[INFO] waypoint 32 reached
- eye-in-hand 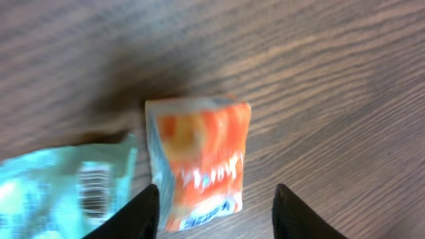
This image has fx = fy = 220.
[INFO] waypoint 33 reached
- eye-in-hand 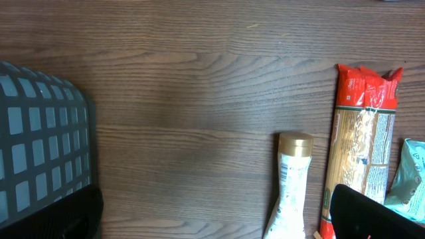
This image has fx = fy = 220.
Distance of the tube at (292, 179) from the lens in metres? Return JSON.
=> {"answer_m": 0.30}
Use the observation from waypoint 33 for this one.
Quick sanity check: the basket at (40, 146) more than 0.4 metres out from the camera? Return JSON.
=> {"answer": false}
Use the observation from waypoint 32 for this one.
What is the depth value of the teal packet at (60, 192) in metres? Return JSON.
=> {"answer_m": 0.11}
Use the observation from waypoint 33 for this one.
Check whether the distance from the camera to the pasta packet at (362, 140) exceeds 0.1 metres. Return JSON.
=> {"answer": true}
